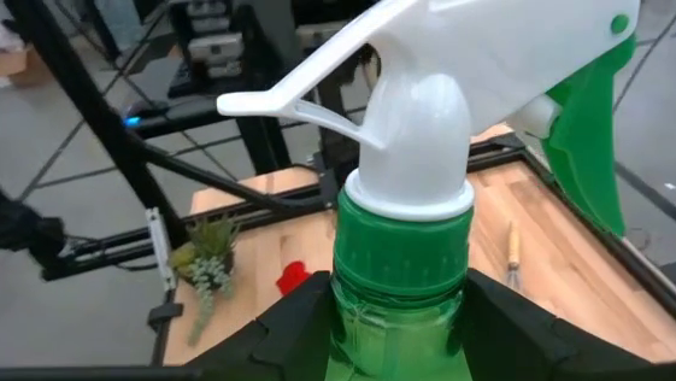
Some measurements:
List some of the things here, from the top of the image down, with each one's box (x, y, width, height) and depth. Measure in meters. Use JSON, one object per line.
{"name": "green succulent plant", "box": [169, 219, 70, 61], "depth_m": 0.645}
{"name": "wooden handled tool", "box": [506, 221, 16, 70], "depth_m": 0.611}
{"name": "green succulent plant", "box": [188, 257, 45, 89], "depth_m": 0.641}

